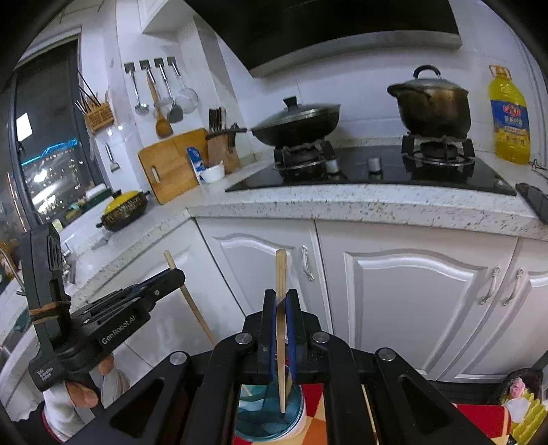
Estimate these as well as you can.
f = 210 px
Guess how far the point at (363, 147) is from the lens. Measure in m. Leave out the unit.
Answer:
0.708
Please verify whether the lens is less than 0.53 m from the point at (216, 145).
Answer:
No.
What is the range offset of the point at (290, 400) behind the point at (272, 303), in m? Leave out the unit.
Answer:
0.128
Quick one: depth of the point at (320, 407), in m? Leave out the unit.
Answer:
0.283
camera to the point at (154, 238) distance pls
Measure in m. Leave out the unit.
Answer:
0.567
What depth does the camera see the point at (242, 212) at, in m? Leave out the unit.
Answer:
0.514
